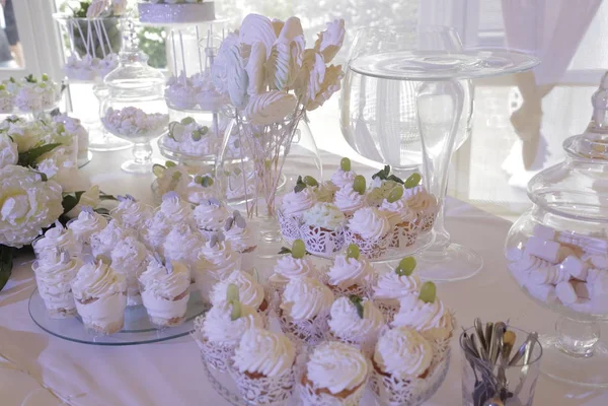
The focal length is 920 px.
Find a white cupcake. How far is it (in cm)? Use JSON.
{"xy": [100, 296], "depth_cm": 114.4}
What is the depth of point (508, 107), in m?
2.349
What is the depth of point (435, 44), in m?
1.381
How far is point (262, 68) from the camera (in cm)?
123.4
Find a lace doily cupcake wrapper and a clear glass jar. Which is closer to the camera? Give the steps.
Lace doily cupcake wrapper: pixel (264, 387), depth ≈ 98.1 cm
Clear glass jar: pixel (136, 104), depth ≈ 179.5 cm
Depths: 98.1 < 179.5
Answer: lace doily cupcake wrapper
